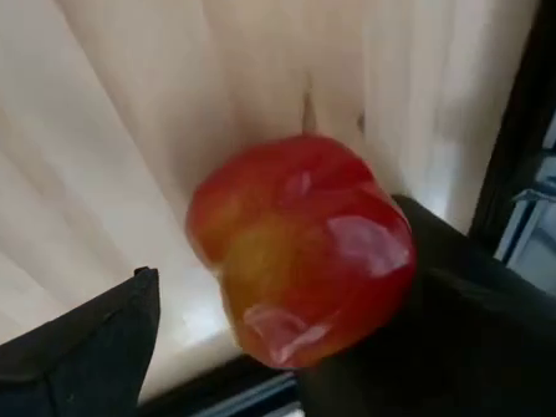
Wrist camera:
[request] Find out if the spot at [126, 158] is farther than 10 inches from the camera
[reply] no
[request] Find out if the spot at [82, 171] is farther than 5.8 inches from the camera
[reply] no
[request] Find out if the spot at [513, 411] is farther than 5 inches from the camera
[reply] no
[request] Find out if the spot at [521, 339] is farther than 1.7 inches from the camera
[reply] yes
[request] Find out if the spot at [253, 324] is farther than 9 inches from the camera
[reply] no
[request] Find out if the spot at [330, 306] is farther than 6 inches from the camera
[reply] no
